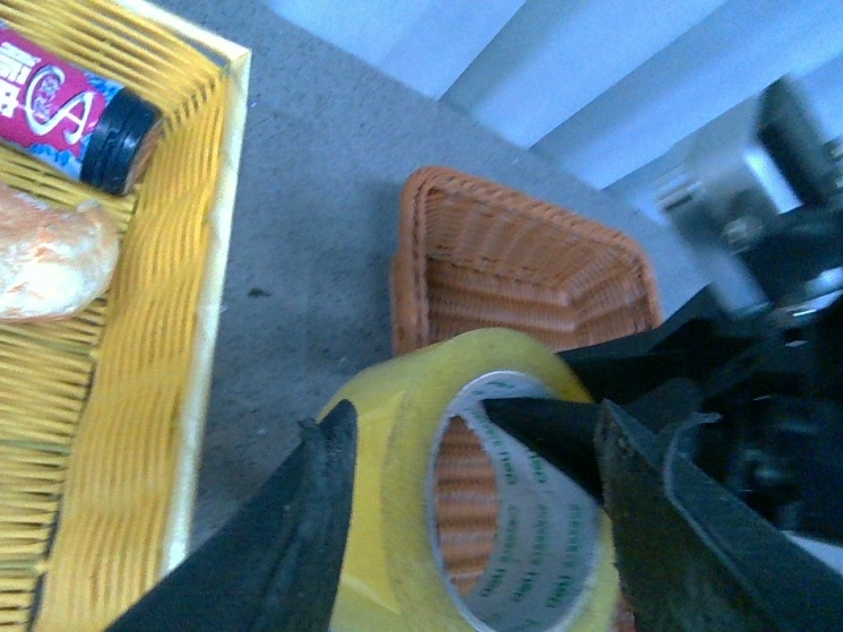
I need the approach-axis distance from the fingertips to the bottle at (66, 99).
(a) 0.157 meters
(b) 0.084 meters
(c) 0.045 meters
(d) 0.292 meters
(a) 0.157 meters
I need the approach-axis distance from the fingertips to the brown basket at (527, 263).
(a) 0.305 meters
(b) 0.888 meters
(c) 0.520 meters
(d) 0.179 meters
(a) 0.305 meters
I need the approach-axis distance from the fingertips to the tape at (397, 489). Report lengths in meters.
0.013 meters.
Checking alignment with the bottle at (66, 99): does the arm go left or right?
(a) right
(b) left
(b) left
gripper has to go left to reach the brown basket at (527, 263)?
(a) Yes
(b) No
(b) No
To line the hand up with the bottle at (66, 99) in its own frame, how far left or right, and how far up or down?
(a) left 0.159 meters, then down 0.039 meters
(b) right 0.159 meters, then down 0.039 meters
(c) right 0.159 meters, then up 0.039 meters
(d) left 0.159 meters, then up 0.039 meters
(d) left 0.159 meters, then up 0.039 meters
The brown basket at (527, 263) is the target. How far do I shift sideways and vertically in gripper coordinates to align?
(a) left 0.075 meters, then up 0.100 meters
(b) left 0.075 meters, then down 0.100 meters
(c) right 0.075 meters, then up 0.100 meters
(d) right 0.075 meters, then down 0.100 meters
(d) right 0.075 meters, then down 0.100 meters
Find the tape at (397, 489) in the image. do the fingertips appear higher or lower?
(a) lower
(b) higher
(b) higher
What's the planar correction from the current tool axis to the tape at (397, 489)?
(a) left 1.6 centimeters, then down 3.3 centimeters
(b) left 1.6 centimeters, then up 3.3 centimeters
(a) left 1.6 centimeters, then down 3.3 centimeters
